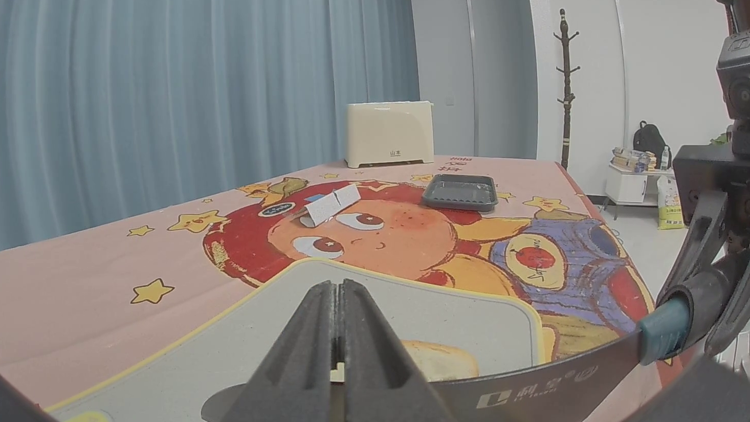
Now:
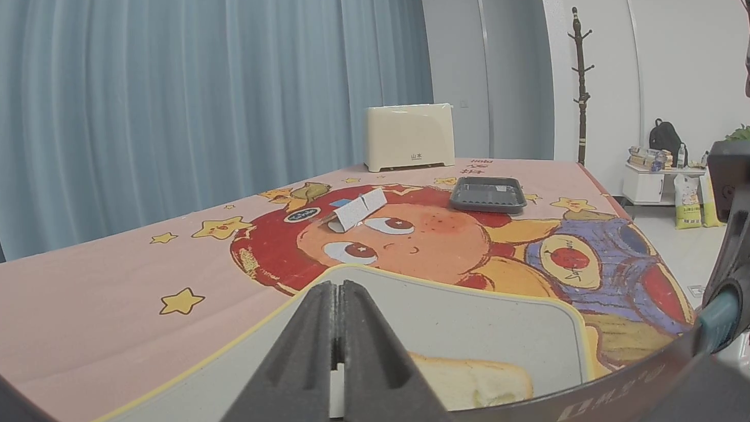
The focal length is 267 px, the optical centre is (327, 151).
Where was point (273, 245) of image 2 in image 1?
[245, 238]
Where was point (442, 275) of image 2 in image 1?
[405, 271]
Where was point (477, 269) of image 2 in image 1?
[440, 265]
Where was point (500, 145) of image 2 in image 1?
[484, 144]
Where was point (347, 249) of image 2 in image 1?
[315, 244]
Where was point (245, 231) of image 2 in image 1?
[220, 225]
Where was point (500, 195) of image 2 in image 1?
[473, 192]
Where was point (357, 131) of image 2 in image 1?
[342, 126]
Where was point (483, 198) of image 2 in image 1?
[455, 196]
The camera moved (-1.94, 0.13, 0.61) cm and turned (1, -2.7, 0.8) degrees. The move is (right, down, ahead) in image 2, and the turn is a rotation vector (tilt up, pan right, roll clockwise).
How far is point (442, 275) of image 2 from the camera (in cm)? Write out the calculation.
Match in image 1: (405, 271)
Lens distortion: too large to triangulate
Estimated depth ≈ 20.3 cm
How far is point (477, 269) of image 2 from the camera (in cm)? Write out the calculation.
Match in image 1: (440, 265)
Lens distortion: too large to triangulate
Estimated depth ≈ 20.4 cm
